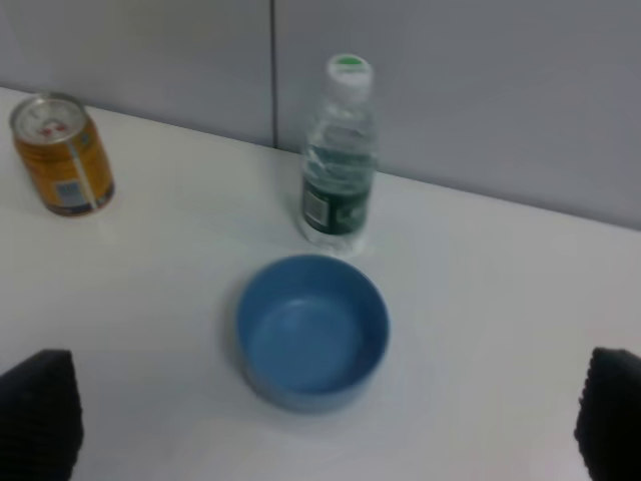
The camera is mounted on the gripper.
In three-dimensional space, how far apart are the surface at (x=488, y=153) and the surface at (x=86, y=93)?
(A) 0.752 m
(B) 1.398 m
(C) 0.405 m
(C)
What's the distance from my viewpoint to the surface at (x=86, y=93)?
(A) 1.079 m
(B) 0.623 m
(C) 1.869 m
(B)
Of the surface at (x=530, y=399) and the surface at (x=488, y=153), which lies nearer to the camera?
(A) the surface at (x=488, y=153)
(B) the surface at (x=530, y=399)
(B)
